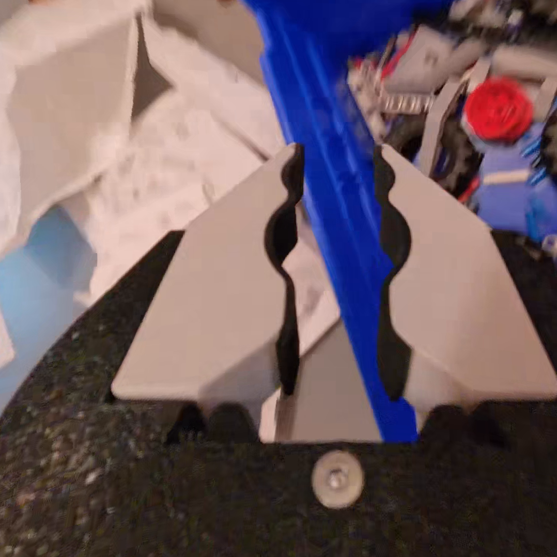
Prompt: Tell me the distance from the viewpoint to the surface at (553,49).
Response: About 17.5 cm

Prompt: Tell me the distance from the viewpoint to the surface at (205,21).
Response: About 30.6 cm

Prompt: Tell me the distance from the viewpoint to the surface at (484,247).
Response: About 8.6 cm

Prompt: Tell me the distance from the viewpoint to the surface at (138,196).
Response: About 32.0 cm

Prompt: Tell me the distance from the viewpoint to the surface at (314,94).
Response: About 20.2 cm

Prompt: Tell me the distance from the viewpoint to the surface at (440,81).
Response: About 21.2 cm

